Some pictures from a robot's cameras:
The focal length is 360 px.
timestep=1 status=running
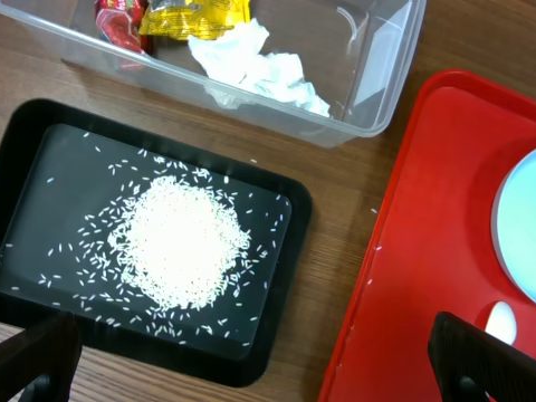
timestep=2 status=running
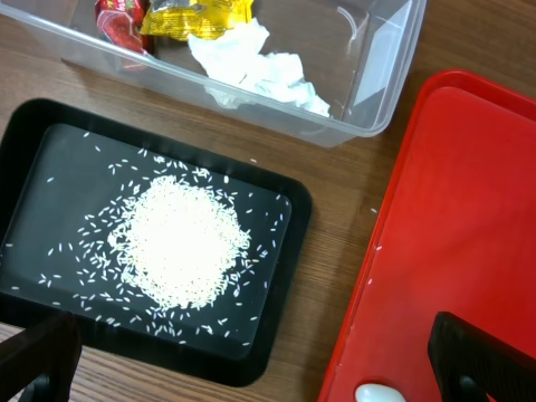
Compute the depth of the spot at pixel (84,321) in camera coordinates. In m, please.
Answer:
approx. 0.321 meters
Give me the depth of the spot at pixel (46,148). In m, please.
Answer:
approx. 0.329 meters
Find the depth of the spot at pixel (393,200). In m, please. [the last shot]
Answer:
approx. 0.378 meters
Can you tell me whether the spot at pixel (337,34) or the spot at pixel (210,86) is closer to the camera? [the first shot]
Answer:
the spot at pixel (210,86)
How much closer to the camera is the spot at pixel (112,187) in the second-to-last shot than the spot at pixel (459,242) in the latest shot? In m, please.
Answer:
0.050 meters
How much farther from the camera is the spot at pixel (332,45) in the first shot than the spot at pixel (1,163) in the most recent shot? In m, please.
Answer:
0.089 meters
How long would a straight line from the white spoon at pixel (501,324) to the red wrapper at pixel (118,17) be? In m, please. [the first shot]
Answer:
approx. 0.473 meters
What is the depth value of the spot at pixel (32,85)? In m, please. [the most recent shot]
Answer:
approx. 0.335 meters
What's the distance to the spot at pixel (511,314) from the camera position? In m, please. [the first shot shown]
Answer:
approx. 0.381 meters
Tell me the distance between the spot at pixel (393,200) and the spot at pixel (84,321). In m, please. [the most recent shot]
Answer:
approx. 0.320 meters
